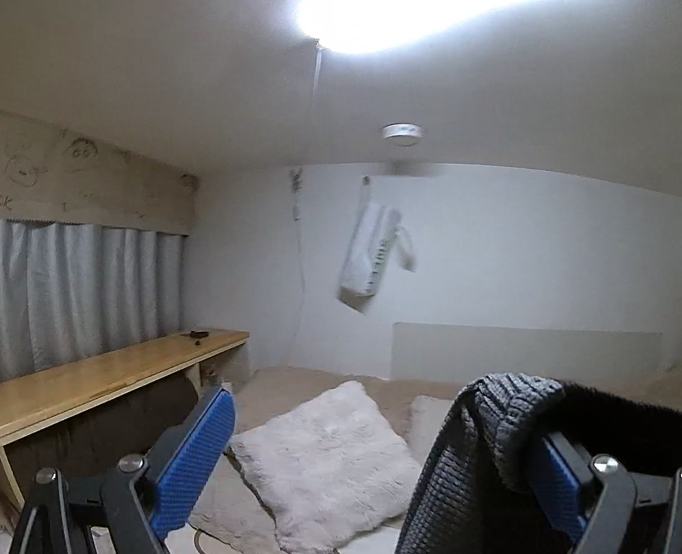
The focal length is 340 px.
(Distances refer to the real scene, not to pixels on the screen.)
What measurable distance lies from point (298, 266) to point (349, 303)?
0.229m

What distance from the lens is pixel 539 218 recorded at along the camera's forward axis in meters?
1.048

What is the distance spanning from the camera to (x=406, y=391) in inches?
40.46

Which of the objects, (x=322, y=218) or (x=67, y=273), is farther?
(x=322, y=218)

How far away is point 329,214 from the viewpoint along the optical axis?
3.975ft

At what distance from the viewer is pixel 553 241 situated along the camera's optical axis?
3.409 ft

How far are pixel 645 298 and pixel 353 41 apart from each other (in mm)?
1332

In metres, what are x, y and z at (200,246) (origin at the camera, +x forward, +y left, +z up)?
(1.331, 0.579, 0.128)

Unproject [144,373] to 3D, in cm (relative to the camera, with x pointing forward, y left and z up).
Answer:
(73.4, 49.5, -23.2)

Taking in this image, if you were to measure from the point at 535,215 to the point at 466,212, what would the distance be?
0.256 m

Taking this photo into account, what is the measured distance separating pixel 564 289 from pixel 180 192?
1.491 meters

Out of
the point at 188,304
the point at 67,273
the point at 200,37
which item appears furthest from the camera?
the point at 188,304

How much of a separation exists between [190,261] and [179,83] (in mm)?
870

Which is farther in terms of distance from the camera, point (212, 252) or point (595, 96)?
point (212, 252)

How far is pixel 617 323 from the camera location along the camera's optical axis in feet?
3.196

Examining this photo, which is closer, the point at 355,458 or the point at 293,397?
the point at 355,458

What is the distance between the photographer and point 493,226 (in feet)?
3.568

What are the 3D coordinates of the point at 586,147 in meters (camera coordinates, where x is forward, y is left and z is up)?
(0.768, -0.708, 0.396)

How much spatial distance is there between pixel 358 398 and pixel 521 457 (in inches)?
30.86

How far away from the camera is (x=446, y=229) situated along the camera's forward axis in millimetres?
1125

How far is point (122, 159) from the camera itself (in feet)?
2.982

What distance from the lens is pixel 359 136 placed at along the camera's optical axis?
0.944 meters

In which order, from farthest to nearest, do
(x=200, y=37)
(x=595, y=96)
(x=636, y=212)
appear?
(x=636, y=212) > (x=595, y=96) > (x=200, y=37)
